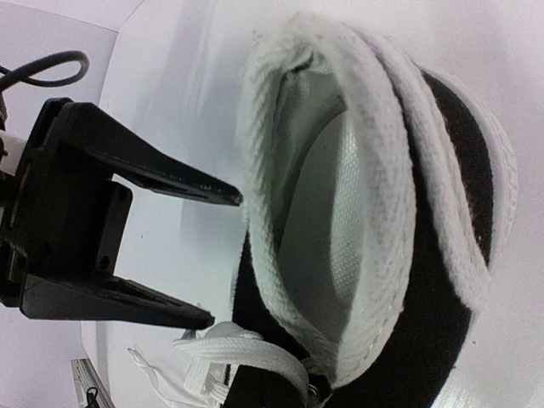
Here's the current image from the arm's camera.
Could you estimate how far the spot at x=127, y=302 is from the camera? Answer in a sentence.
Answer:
The camera sees the spot at x=127, y=302 at a depth of 10 centimeters.
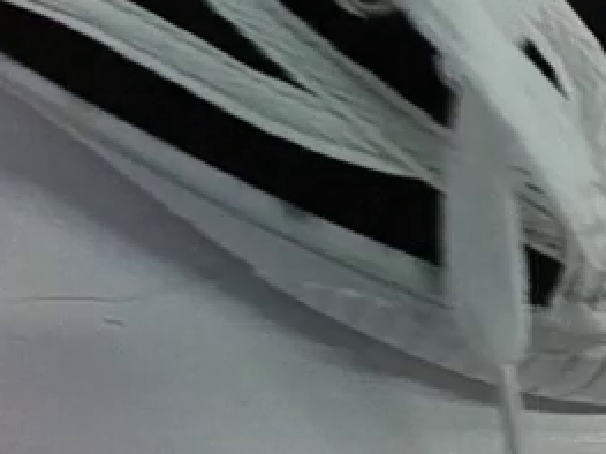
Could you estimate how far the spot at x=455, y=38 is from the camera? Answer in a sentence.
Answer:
The camera sees the spot at x=455, y=38 at a depth of 7 centimeters.
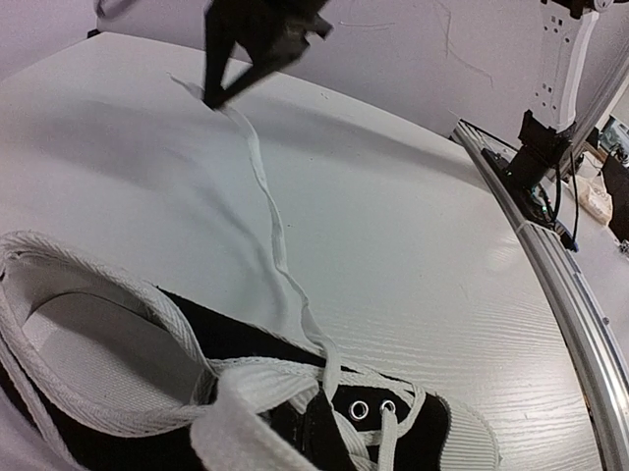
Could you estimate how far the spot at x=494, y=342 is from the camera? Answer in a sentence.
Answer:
The camera sees the spot at x=494, y=342 at a depth of 24 centimeters.
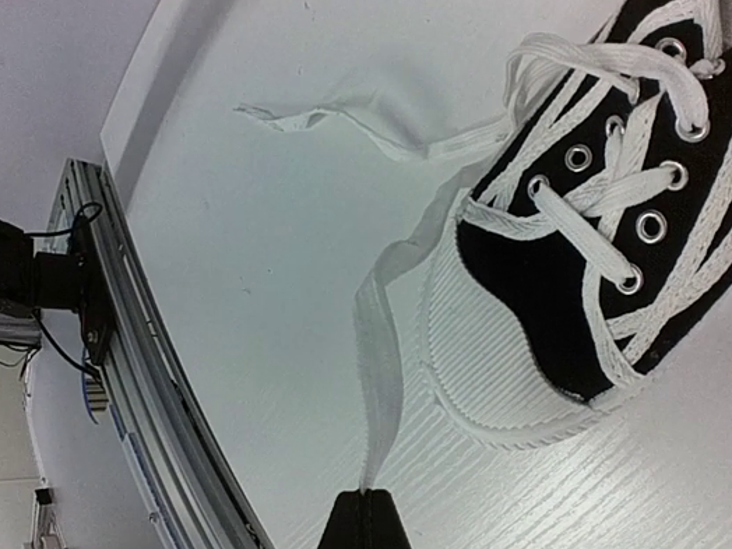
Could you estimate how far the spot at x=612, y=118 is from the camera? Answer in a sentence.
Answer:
The camera sees the spot at x=612, y=118 at a depth of 12 centimeters.
